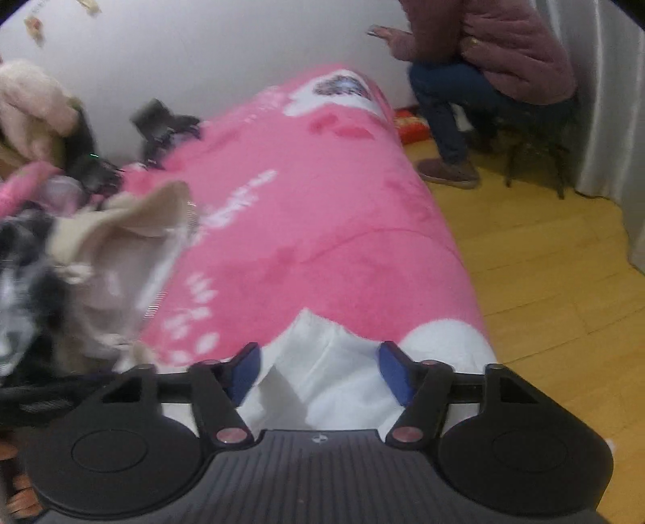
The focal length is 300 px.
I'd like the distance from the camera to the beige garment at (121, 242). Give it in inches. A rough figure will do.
10 inches

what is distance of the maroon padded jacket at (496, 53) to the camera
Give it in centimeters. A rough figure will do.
48 centimeters

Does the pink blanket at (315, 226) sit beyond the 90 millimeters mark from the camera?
yes

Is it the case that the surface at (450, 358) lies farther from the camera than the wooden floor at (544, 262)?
no

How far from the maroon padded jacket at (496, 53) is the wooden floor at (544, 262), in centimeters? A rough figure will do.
56 centimeters

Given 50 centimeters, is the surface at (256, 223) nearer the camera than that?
yes

